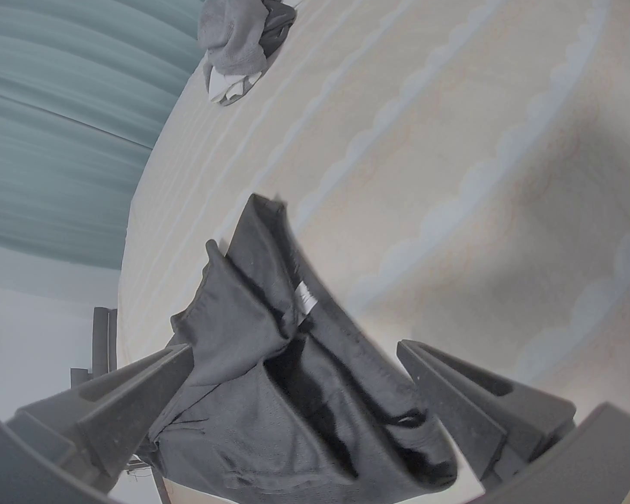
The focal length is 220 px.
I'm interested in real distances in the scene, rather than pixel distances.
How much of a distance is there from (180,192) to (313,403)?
428 millimetres

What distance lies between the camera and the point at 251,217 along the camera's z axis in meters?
0.175

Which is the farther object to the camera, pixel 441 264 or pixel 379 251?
pixel 379 251

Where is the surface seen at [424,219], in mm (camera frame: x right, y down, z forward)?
(58, -16, 112)

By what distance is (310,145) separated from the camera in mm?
175

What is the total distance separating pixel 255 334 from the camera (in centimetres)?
15.3

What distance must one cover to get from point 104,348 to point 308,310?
2.545 m

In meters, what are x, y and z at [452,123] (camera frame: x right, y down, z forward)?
(0.080, -0.071, 0.106)

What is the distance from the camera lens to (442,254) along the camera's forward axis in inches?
4.11

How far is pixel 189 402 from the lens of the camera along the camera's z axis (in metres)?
0.216

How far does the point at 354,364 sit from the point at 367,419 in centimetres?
3.0

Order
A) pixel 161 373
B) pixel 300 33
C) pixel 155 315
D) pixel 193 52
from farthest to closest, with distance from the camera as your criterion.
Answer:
1. pixel 193 52
2. pixel 155 315
3. pixel 300 33
4. pixel 161 373

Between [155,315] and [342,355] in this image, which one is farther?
[155,315]

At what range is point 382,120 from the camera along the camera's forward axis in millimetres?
135

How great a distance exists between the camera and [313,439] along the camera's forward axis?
111 millimetres

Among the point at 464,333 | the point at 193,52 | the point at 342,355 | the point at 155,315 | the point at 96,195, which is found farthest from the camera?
the point at 96,195

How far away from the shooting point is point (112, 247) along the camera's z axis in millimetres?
1712

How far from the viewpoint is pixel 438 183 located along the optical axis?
109 millimetres

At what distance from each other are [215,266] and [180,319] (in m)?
0.094

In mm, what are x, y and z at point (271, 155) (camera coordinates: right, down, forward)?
(-42, -96, 208)

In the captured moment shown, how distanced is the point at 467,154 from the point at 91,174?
2070 millimetres

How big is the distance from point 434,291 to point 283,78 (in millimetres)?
276
